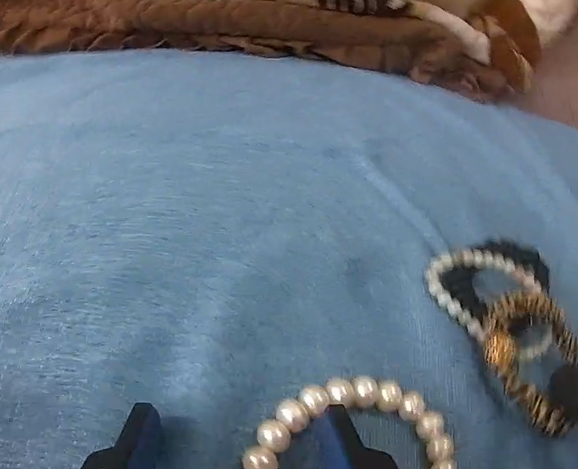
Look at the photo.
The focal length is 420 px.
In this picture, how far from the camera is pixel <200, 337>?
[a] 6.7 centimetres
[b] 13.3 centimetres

[b] 13.3 centimetres

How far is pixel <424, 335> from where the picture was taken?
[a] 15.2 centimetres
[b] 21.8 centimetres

[a] 15.2 centimetres

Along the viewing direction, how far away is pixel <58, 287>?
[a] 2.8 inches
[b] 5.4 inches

[b] 5.4 inches

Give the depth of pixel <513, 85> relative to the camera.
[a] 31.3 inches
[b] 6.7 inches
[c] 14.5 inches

[c] 14.5 inches

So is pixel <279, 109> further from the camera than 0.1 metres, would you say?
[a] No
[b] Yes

[b] Yes

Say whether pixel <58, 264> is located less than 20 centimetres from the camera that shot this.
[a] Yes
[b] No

[a] Yes

